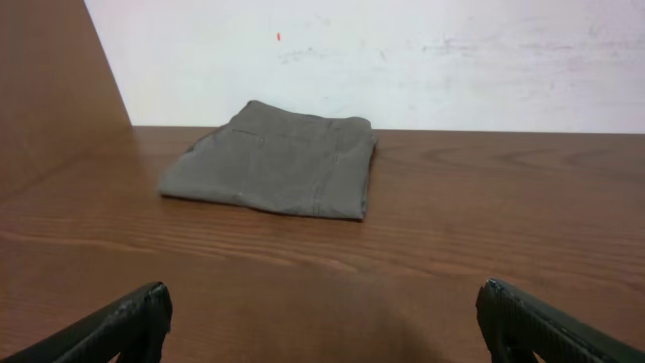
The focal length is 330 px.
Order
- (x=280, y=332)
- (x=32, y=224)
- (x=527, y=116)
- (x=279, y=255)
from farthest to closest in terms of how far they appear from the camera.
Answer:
(x=527, y=116) → (x=32, y=224) → (x=279, y=255) → (x=280, y=332)

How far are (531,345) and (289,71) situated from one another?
572mm

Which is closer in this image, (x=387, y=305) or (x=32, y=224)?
(x=387, y=305)

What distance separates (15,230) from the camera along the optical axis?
0.413 metres

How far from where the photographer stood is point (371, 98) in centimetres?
58.3

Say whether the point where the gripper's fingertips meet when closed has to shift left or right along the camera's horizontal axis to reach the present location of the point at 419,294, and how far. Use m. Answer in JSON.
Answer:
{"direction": "right", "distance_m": 0.087}

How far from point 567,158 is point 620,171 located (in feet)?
0.203

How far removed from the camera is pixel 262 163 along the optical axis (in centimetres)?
47.0

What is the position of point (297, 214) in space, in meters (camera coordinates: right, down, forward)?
(-0.033, 0.039, 0.406)

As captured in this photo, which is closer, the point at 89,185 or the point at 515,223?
the point at 515,223

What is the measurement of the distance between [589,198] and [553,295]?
190 millimetres

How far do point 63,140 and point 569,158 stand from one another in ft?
2.702

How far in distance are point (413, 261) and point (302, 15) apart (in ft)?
1.391

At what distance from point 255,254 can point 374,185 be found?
191mm

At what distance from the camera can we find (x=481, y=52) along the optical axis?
51.5cm

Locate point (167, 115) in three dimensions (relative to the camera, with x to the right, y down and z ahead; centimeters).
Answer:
(-32.4, -13.8, 67.3)

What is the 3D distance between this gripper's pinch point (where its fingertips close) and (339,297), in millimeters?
216

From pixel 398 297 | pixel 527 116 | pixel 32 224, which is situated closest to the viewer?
pixel 398 297

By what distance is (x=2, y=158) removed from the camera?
0.478 meters

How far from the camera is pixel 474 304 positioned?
0.284 metres

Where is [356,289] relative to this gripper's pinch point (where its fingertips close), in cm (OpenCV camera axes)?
(3.0, 6.6, 21.0)

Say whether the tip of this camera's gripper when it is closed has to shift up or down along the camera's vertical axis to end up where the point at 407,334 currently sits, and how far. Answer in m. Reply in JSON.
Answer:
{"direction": "down", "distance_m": 0.089}

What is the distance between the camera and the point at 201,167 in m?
0.453

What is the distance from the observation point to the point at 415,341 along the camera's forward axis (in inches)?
10.18

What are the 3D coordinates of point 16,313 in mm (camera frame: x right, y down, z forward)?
(-288, 122, 304)

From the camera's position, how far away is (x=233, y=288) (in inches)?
12.37
